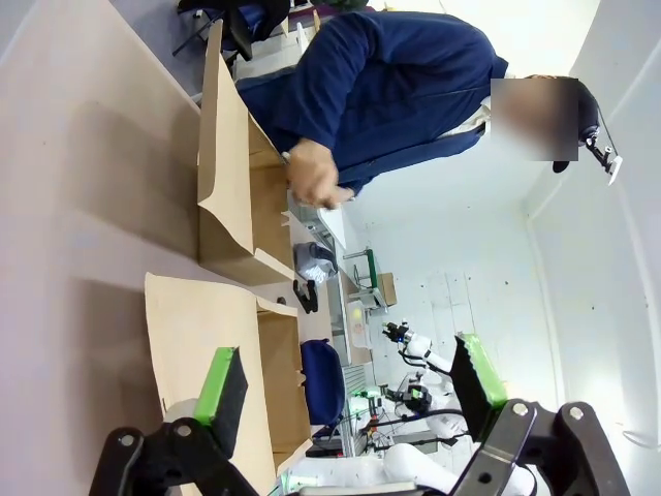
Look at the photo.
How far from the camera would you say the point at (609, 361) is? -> ~7.8 feet
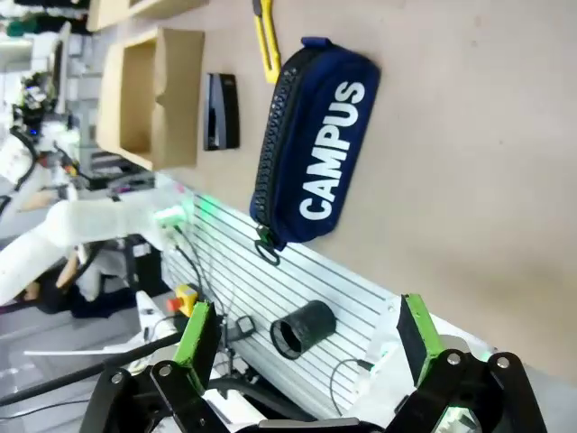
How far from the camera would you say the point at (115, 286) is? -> ~8.7 feet
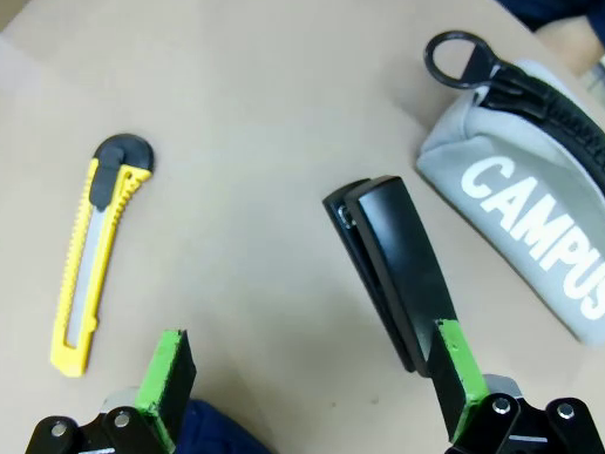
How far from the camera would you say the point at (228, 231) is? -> ~0.8 feet
